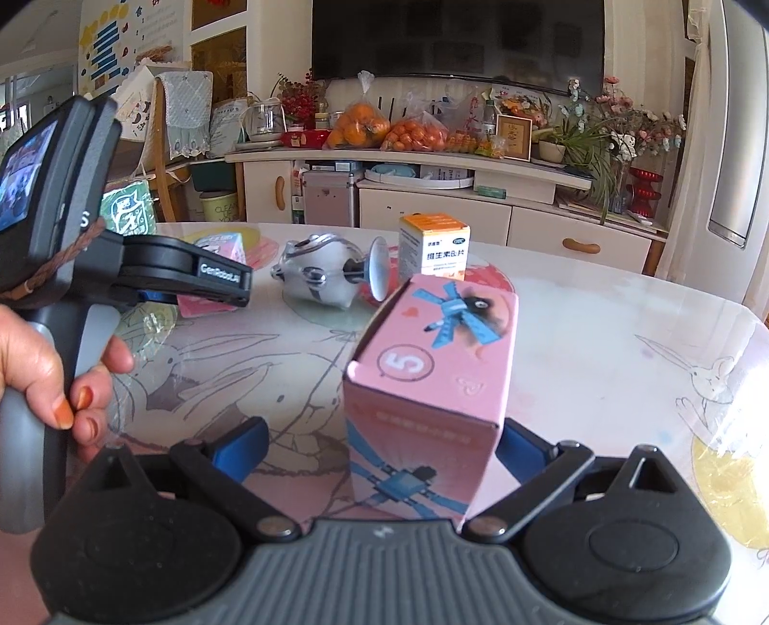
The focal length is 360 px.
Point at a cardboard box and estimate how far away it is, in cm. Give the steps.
Position in the image: (426, 382)
Edge pixels: (342, 383), (504, 412)
Apparent size = sqrt((504 - 342)^2 + (412 - 383)^2) = 165 px
Actual size: about 4.1 cm
Distance from the camera = focal length * actual size / apparent size = 360 * 4.1 / 165 = 8.9 cm
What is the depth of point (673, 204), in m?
0.857
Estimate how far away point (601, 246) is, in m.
1.013
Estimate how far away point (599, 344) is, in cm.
21.3
